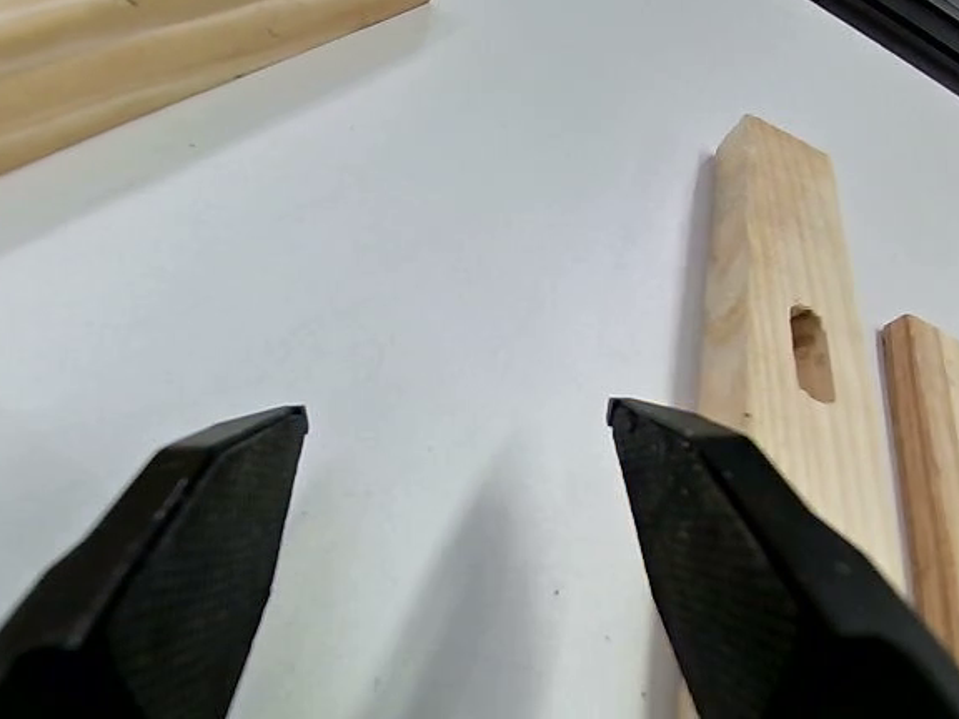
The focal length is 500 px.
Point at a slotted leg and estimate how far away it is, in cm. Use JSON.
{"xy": [781, 353], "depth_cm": 15.2}
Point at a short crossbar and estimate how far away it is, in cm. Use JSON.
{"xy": [948, 471], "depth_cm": 15.7}
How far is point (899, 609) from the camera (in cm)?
5.2
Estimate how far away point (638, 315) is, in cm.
17.4
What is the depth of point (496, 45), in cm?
23.3
